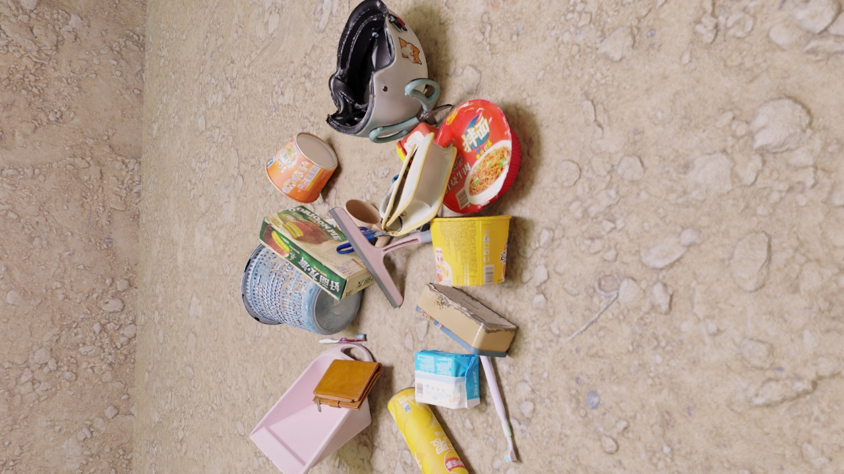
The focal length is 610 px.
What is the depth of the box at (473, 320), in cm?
100.1
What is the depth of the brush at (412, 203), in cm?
116.5
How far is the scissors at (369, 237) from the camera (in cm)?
118.9
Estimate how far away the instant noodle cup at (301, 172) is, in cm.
144.7
